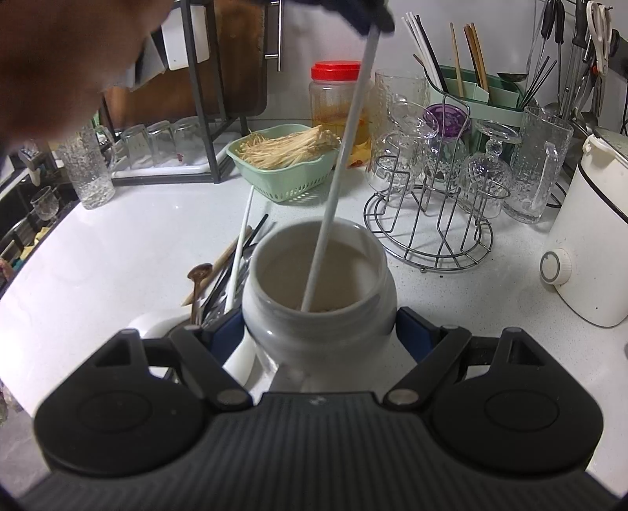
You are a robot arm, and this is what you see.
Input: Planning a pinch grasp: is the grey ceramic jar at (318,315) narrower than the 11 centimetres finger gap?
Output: Yes
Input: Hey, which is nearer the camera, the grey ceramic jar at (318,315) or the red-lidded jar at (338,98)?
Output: The grey ceramic jar.
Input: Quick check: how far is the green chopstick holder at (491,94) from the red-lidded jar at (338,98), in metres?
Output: approx 0.245 metres
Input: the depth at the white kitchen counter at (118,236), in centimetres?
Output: About 35.5 centimetres from the camera.
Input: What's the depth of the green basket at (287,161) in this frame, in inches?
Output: Depth: 14.2 inches.
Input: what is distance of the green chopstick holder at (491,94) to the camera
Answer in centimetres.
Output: Close to 35.4 centimetres.
